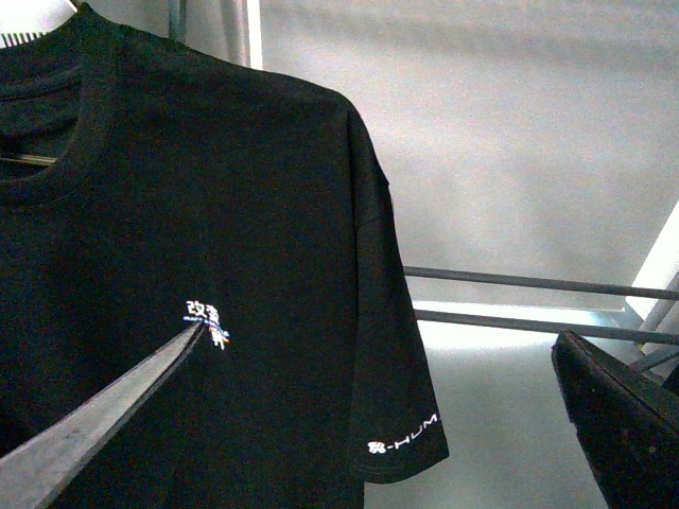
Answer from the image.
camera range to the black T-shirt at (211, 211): 274 mm
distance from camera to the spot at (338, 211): 285 mm
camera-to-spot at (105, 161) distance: 253 mm
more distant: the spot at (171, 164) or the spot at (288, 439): the spot at (288, 439)
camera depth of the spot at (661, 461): 70 mm
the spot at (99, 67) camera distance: 234 mm
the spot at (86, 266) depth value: 275 mm
